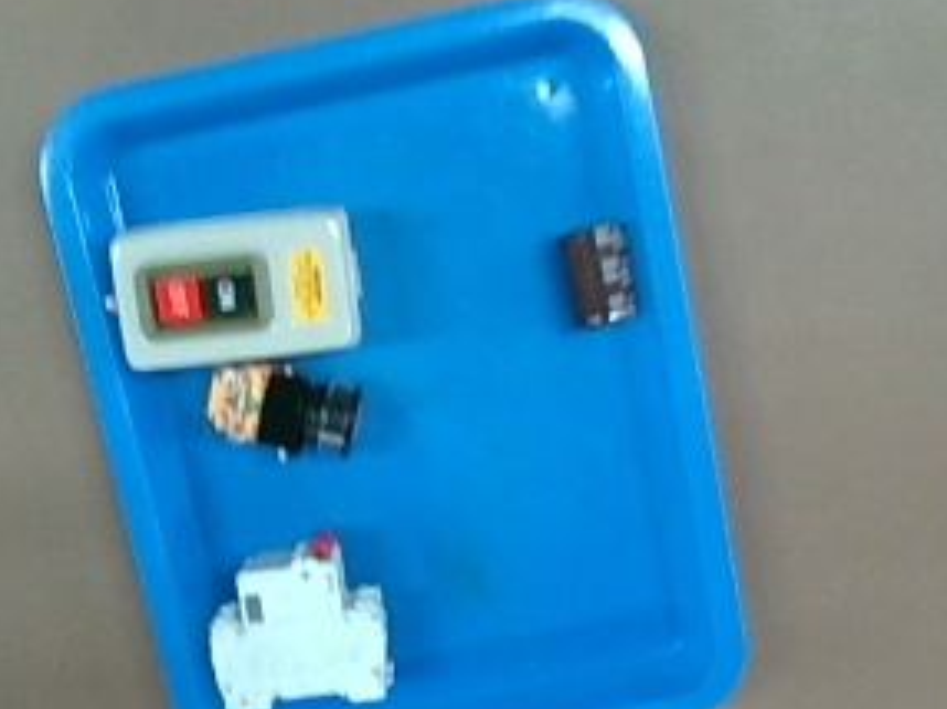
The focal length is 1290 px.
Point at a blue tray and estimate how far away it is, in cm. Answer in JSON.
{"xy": [524, 498], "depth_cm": 60.6}
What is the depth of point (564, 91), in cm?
57.1
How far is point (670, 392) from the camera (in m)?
0.568
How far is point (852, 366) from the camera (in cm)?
59.4
